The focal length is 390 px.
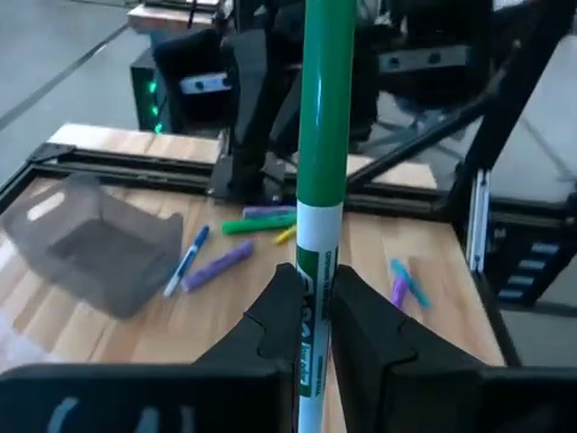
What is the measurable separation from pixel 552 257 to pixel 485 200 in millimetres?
215

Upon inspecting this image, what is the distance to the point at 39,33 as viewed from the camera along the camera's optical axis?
3.721 m

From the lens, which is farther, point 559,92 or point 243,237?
point 559,92

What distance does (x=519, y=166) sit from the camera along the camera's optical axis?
233.0cm

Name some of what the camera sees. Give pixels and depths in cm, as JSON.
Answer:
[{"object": "green marker", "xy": [325, 158], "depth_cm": 8.9}]

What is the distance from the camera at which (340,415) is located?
0.413 metres

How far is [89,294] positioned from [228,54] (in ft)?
1.249

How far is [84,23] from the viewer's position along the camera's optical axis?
4.022 metres

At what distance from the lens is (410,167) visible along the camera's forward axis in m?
0.794

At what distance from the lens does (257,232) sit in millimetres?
616

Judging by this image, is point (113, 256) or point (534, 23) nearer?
point (534, 23)

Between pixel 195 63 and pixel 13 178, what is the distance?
0.544m

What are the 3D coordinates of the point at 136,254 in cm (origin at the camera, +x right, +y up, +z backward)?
(-21.7, -5.4, -55.1)

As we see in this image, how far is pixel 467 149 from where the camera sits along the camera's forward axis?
0.614 m

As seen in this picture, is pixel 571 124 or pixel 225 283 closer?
pixel 225 283

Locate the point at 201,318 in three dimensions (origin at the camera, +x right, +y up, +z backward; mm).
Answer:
(-110, -128, -487)

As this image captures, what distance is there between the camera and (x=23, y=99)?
2.739 meters

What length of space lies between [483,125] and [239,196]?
0.386 meters
